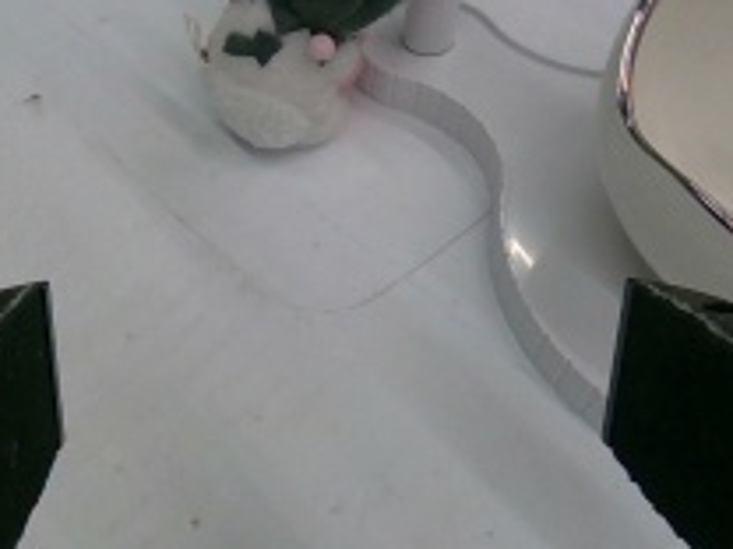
Input: Between the surface at (230, 325) and the surface at (558, 378), how far is it in centimetres?
Output: 9.8 centimeters
Input: How far into the scene is the surface at (558, 378), counting from the camera in centimetres?
Output: 23.0 centimeters
Input: What is the direct line distance between the surface at (431, 1) and the surface at (473, 473) in centimetres?
Output: 17.6 centimeters
Input: Is the surface at (403, 505) less than 10 centimeters from the camera? (yes/no)
Output: no
Input: How much distance lies between the surface at (403, 505) and the surface at (209, 388), point to point in centimetres?
Output: 6.5 centimeters
